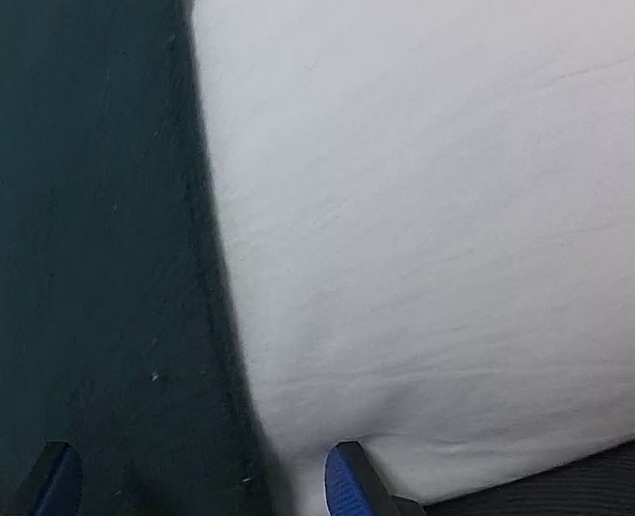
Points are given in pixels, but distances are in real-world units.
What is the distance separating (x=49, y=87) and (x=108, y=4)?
4.6 centimetres

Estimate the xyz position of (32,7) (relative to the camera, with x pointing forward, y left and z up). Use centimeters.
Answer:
(22.1, 14.2, 14.2)

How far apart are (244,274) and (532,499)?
0.094 m

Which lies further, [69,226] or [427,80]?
[69,226]

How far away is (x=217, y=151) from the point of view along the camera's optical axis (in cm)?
15.1

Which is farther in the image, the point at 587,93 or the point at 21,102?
the point at 21,102

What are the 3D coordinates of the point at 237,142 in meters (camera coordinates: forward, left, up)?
(0.148, 0.023, 0.034)

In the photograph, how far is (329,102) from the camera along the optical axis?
5.43 inches

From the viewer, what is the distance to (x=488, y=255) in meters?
0.114

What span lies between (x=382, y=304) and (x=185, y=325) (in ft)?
0.187

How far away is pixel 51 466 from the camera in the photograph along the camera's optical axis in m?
0.089

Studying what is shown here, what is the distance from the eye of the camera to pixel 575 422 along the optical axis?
0.336 feet

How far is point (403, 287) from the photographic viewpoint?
120mm

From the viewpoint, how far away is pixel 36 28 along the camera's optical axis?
212 millimetres

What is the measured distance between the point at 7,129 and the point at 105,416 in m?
0.147

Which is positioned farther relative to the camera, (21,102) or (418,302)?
(21,102)

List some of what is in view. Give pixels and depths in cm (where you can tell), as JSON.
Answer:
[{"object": "black mesh chair", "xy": [589, 501]}, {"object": "green garment", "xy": [34, 222], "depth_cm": 17.8}, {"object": "white bed", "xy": [505, 163], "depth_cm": 11.7}]

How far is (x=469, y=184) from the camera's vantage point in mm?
119
